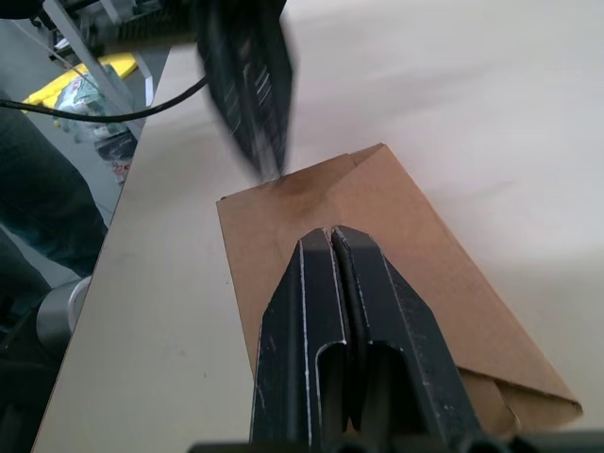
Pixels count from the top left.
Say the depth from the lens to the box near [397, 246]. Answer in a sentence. From the look of it, the box near [397, 246] is 107 mm from the camera.
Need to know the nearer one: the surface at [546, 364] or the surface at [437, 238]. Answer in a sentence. Of the surface at [437, 238] and the surface at [546, 364], the one nearer the lens is the surface at [546, 364].
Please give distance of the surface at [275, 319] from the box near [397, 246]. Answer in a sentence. A string stretched from the surface at [275, 319] to the box near [397, 246] would measure 54 mm.
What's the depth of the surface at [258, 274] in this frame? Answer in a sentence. The depth of the surface at [258, 274] is 114 mm.
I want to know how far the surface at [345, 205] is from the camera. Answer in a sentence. The depth at the surface at [345, 205] is 121 mm.
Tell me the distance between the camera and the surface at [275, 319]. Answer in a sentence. The range from the camera to the surface at [275, 319] is 66 mm.
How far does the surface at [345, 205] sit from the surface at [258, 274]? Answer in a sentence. The distance of the surface at [258, 274] from the surface at [345, 205] is about 36 mm.
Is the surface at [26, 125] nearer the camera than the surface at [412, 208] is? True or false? false
